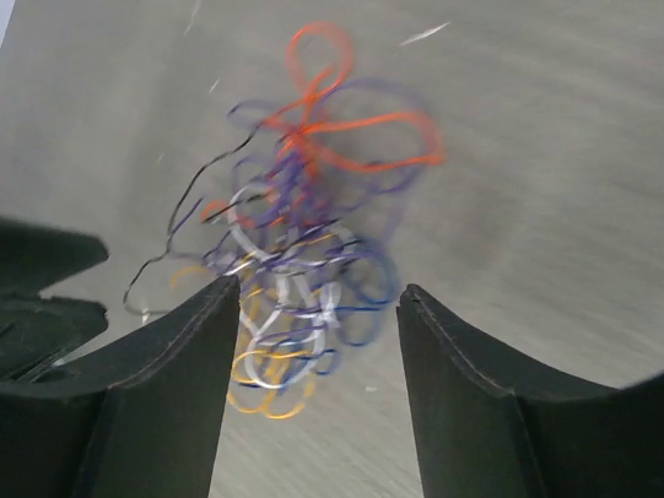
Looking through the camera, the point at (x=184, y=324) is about 10.5 centimeters away.
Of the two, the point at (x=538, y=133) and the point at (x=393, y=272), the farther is the point at (x=393, y=272).
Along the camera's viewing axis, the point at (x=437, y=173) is 27.4 centimeters out.
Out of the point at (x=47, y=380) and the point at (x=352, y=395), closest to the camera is the point at (x=47, y=380).
